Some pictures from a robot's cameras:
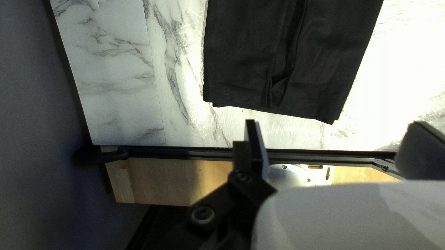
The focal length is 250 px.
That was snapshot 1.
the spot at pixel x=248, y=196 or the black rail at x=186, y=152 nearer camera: the spot at pixel x=248, y=196
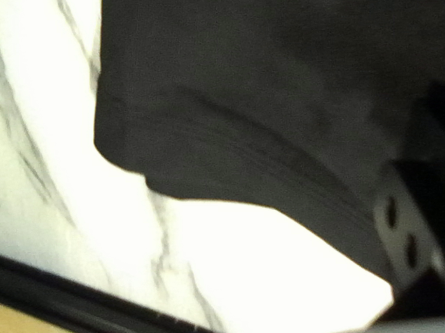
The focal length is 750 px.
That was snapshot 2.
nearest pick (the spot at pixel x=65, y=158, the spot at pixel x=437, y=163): the spot at pixel x=437, y=163
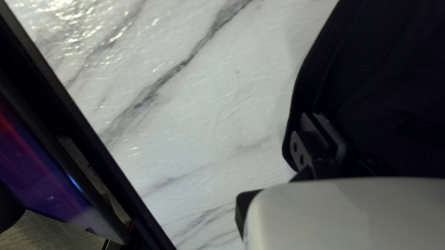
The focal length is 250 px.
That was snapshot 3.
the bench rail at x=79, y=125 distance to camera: 18.1 cm
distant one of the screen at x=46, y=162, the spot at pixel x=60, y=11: the screen at x=46, y=162
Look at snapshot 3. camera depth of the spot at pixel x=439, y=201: 7.0 cm
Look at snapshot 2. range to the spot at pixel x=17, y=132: 29.2 cm
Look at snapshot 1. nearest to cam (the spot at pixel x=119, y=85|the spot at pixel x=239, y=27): the spot at pixel x=239, y=27
